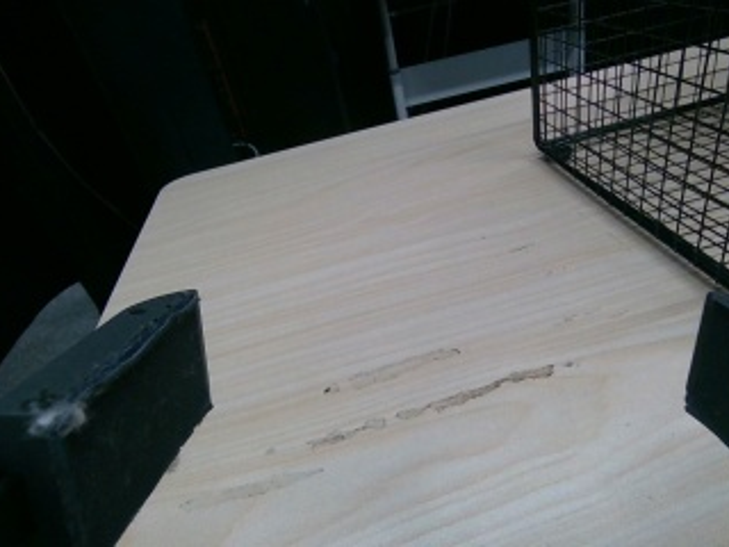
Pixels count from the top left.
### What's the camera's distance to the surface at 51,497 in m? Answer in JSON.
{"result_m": 0.057}

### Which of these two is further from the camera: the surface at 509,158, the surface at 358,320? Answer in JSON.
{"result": "surface at 509,158"}

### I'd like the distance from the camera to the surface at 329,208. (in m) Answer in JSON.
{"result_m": 0.357}

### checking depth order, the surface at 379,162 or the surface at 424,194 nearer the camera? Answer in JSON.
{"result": "surface at 424,194"}

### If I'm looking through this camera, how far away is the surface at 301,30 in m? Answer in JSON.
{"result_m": 1.365}

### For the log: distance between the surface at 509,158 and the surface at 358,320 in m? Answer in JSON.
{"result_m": 0.192}

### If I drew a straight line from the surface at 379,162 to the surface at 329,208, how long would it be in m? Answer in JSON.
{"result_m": 0.075}

